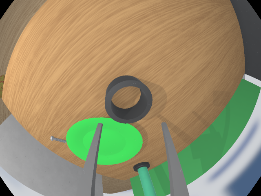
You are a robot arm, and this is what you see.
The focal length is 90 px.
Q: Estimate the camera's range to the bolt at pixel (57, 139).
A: About 23.7cm.
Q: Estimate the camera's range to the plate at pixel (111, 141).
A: About 28.7cm.
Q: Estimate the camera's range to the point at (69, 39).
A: About 15.0cm.
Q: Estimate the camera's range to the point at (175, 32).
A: About 18.6cm.
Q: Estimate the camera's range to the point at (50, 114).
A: About 20.8cm.
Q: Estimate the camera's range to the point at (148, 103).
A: About 19.8cm.
